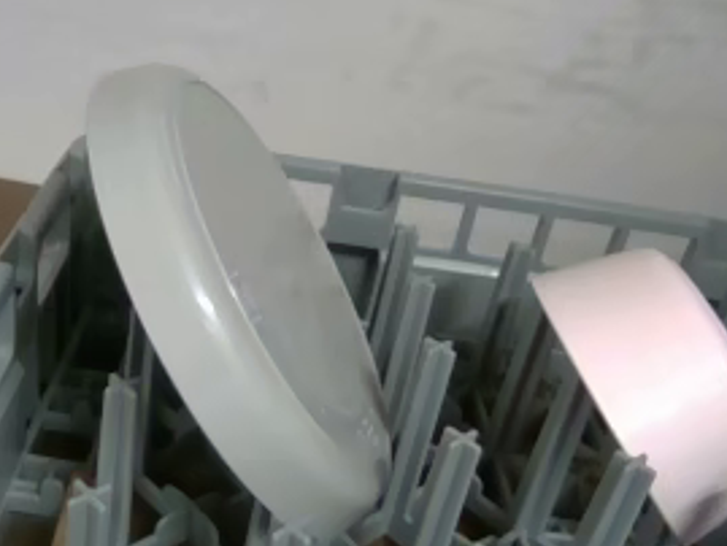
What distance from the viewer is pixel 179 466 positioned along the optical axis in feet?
1.168

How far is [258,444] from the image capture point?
24.4 cm

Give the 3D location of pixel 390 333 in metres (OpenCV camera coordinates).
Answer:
(0.011, 0.029, 0.420)

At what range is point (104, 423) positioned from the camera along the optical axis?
261 millimetres

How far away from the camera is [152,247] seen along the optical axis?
236mm

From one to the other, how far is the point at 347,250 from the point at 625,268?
16.6 centimetres

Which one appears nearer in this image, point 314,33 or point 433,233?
point 433,233

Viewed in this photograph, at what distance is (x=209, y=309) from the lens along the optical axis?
23.7cm

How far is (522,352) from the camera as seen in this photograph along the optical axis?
413mm

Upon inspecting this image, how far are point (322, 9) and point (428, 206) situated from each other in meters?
0.156

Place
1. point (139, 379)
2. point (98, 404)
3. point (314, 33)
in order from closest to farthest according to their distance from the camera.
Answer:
point (139, 379)
point (98, 404)
point (314, 33)

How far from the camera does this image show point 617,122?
613 mm

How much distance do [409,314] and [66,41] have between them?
13.91 inches

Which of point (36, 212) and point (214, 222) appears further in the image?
point (36, 212)

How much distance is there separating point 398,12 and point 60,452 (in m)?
0.363

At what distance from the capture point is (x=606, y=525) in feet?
0.966

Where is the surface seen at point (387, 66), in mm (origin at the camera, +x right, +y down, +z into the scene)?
(13, -135, 594)

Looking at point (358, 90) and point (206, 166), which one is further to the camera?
point (358, 90)

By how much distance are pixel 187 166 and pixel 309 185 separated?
24.5 centimetres

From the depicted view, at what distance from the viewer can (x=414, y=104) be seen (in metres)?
0.605

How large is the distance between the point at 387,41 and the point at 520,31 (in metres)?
0.082

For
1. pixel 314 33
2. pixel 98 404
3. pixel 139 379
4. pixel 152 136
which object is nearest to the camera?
pixel 152 136

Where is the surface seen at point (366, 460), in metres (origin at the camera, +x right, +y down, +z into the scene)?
(0.000, 0.063, 0.299)
